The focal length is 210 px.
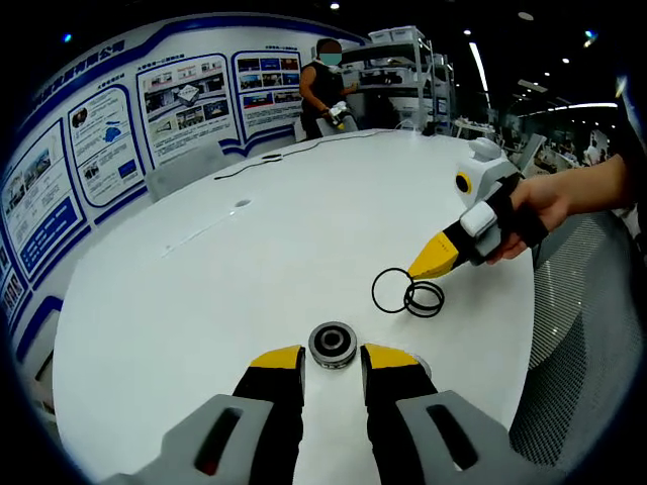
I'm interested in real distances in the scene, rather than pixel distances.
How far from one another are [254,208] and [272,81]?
7.821 feet

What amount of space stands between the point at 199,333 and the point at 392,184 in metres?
0.49

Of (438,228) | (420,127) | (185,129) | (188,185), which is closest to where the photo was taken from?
(438,228)

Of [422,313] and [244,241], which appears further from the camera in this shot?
[244,241]

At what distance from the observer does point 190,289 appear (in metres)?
0.27

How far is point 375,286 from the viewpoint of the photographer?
9.56 inches

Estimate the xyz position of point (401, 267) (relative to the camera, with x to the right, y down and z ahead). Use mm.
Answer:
(93, 25, 264)

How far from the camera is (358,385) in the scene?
0.15 metres

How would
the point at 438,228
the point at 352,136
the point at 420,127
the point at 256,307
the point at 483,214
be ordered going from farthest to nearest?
the point at 420,127, the point at 352,136, the point at 438,228, the point at 256,307, the point at 483,214

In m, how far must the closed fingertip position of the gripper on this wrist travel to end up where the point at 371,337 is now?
0.09

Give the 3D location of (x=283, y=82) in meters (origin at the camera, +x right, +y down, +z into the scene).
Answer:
(-0.554, -2.011, 1.982)

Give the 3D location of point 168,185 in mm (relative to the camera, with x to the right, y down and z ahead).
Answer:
(-758, -296, 768)

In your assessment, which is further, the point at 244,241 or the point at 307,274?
the point at 244,241

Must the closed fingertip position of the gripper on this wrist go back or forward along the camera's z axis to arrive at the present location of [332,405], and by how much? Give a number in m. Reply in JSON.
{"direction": "forward", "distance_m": 0.025}

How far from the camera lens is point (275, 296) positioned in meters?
0.25

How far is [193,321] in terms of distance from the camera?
21.8cm

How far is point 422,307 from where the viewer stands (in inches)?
7.97

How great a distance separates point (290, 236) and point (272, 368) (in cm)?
27.9

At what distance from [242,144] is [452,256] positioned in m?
2.44

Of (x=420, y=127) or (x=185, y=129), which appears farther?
(x=420, y=127)

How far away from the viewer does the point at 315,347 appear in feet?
0.56

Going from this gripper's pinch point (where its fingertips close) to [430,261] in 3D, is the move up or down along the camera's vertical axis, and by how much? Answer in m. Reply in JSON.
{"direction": "up", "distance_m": 0.047}

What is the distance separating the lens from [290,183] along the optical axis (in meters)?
0.57

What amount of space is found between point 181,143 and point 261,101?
1.02 meters

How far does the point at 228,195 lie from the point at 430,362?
62.2 cm

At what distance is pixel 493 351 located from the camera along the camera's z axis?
0.15 metres

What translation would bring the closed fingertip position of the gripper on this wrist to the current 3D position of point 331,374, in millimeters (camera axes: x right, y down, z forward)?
(-2, 52, 49)
